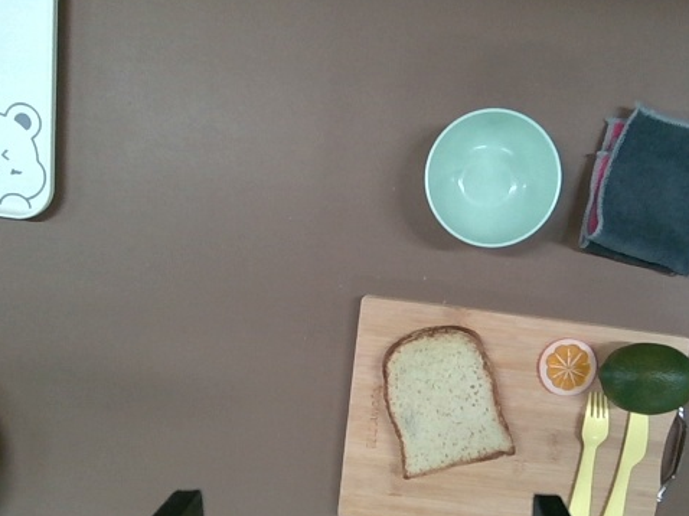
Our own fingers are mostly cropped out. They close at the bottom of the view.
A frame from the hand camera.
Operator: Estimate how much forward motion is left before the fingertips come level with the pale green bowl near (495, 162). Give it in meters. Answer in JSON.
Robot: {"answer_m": 0.389}
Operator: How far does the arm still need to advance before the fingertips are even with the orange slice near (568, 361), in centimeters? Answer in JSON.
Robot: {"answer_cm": 38.8}
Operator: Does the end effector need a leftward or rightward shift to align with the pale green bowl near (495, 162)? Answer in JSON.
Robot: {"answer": "right"}
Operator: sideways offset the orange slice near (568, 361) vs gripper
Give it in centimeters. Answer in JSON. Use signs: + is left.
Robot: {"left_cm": -17.2}
